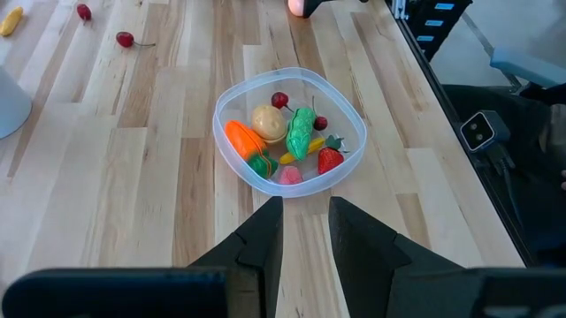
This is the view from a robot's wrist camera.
Pushing the strawberry at (329, 159) in a straight line until it touches the orange carrot: which way does the strawberry at (329, 159) travel in the camera's view, right or left?
(a) right (b) left

b

If the wrist rolled 180 degrees so the camera is upside down, would the strawberry at (329, 159) show up to the right or left of the orange carrot?
(a) left (b) right

a

